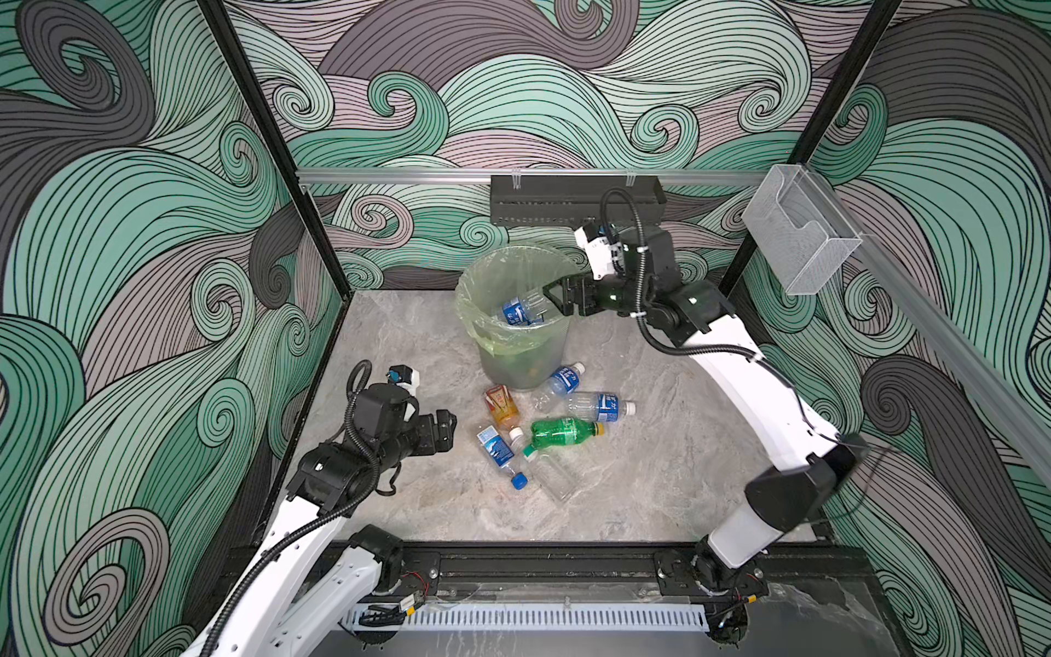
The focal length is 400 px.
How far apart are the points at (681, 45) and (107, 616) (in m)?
1.319
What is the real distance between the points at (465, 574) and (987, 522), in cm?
82.6
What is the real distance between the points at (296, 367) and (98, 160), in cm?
58.5
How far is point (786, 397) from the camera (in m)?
0.451
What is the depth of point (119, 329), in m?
0.565
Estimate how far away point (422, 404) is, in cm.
99.2
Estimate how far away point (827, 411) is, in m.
0.872
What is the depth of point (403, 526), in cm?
81.1
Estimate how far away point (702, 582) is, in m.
0.717
